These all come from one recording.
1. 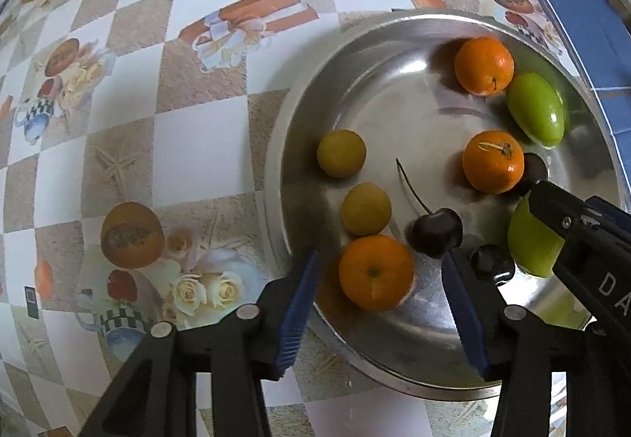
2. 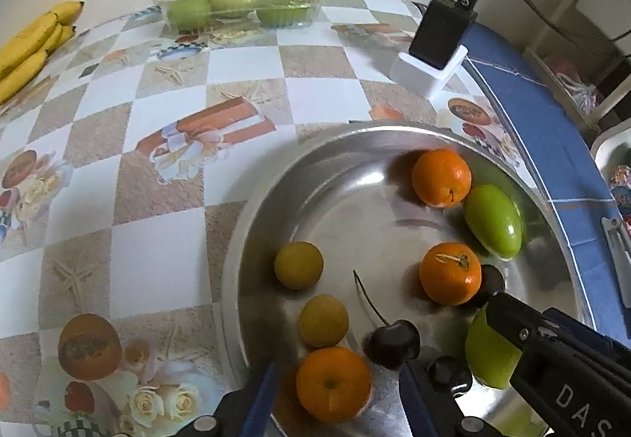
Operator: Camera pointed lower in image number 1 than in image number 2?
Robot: yes
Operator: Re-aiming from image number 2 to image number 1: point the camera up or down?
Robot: down
